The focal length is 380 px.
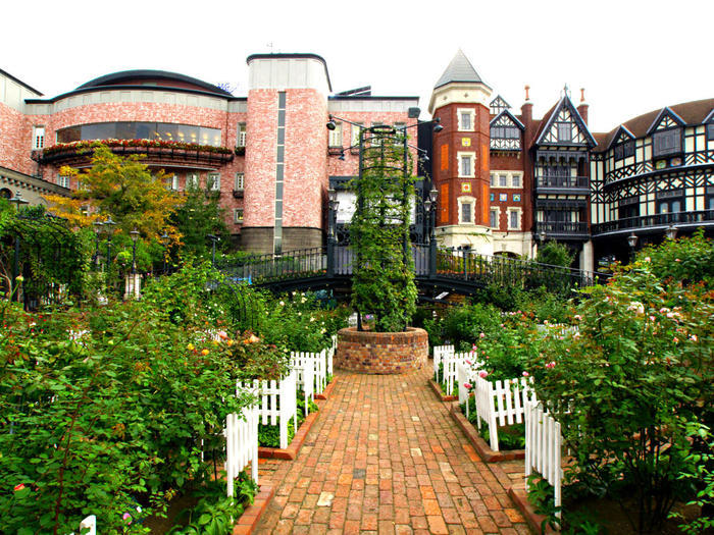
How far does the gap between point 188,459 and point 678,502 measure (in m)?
4.14

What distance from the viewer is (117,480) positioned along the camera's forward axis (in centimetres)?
202

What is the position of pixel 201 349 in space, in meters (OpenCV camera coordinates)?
(-1.57, 0.83, 3.82)

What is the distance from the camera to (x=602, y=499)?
3.38 m

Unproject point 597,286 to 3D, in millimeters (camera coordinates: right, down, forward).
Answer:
(2150, 173, 3377)

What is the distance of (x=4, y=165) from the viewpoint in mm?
26203

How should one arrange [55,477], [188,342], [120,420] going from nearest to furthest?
1. [55,477]
2. [120,420]
3. [188,342]

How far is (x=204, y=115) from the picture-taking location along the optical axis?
26812 mm

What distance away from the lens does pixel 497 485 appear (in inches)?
157

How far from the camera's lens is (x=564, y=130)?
3027 cm

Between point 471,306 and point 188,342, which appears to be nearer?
point 188,342

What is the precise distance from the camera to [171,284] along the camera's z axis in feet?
19.9

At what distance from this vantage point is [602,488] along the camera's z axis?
320 cm

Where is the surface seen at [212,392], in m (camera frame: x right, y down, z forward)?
(-1.22, 1.06, 3.18)

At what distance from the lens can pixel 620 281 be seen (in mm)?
3494

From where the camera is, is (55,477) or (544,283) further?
(544,283)

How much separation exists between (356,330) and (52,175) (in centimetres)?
2922

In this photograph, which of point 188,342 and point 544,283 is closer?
point 188,342

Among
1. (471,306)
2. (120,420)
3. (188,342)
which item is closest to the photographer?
(120,420)

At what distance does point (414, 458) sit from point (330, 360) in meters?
3.94

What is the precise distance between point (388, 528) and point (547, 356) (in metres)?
2.05

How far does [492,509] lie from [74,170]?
25325mm

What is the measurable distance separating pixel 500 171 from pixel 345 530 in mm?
31974
